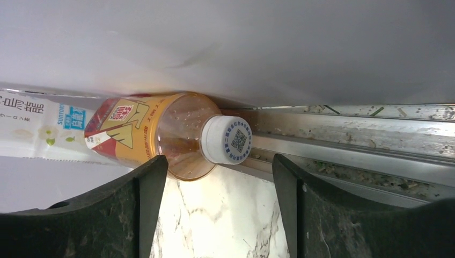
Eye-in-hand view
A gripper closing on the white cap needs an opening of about 31 millimetres.
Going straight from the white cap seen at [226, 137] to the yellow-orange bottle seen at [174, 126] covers 37 millimetres.
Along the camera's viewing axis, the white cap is 131 millimetres out.
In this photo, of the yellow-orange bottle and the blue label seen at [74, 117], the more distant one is the blue label.
